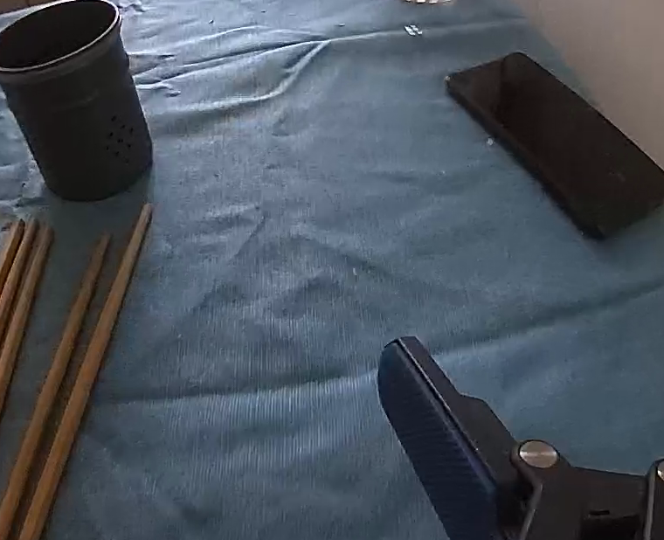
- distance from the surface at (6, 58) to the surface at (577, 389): 34 cm.
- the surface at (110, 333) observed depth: 24 cm.
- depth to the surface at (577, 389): 22 cm.
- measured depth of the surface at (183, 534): 18 cm.
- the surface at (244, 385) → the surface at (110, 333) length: 7 cm.
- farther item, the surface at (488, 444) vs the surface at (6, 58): The surface at (6, 58).
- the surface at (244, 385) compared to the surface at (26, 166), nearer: The surface at (244, 385).
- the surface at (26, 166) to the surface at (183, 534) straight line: 27 cm.
